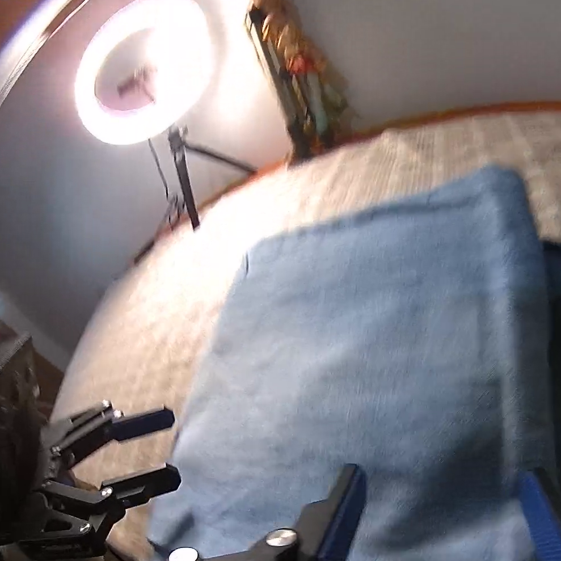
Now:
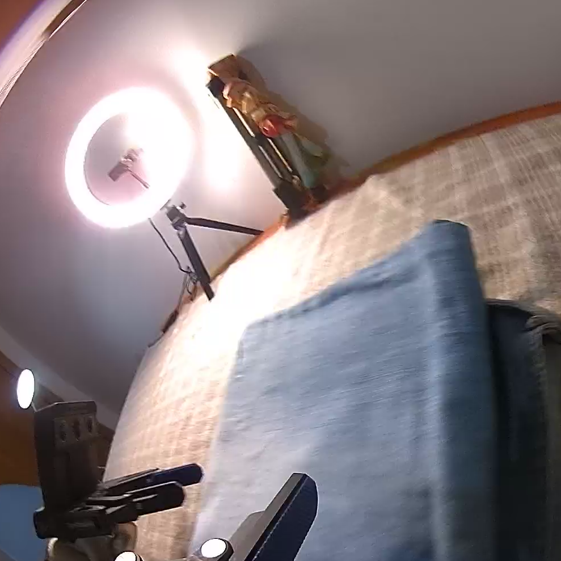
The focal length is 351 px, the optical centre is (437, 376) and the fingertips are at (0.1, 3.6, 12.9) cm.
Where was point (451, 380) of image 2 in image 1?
[518, 288]
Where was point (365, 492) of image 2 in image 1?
[417, 385]
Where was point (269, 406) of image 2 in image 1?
[284, 313]
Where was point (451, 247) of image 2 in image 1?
[514, 184]
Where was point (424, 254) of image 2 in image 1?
[486, 185]
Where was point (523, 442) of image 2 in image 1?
out of view
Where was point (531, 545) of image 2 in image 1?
out of view
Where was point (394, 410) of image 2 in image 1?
[452, 312]
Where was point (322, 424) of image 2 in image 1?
[358, 327]
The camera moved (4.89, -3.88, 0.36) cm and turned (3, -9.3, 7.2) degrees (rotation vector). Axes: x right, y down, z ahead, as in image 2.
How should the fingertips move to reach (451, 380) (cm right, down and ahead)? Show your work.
In image 1: (518, 288)
Lens distortion: small
Corrected for the turn = (518, 288) rotated by (-3, 9.3, -7.2) degrees = (568, 290)
Shift in x = 568 − 451 = 117 px
Pixels from centre = 568 − 437 = 131 px
Depth = (focal length × move right − pixels from centre × move ahead) ÷ shift = (351 × 4.89 − 131 × 0.36) ÷ 117 = (1716.39 − 47.16) ÷ 117 = 1669.23 ÷ 117 = 14.3 cm
Right of the camera = (x − centre x) × depth ÷ focal length = (451 − 437) × 14.3 ÷ 351 = 0.6 cm
Down from the camera = (y − centre y) × depth ÷ focal length = (380 − 376) × 14.3 ÷ 351 = 0.2 cm
Offset = (right, down, depth) − fingertips = (0.6, 0.2, 14.3) − (0.1, 3.6, 12.9) = (0.5, -3.4, 1.4) cm
Between the fingers? no
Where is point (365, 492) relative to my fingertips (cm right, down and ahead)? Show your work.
In image 1: (417, 385)
Lens distortion: small
Corrected for the turn = (417, 385) rotated by (-3, 9.3, -7.2) degrees = (476, 402)
Shift in x = 476 − 365 = 111 px
Pixels from centre = 476 − 437 = 39 px
Depth = (focal length × move right − pixels from centre × move ahead) ÷ shift = (351 × 4.89 − 39 × 0.36) ÷ 111 = (1716.39 − 14.04) ÷ 111 = 1702.35 ÷ 111 = 15.3 cm
Right of the camera ≈ -3.4 cm
Down from the camera ≈ 5.4 cm
Offset = (right, down, depth) − fingertips = (-3.4, 5.4, 15.3) − (0.1, 3.6, 12.9) = (-3.5, 1.8, 2.4) cm
Between the fingers? no
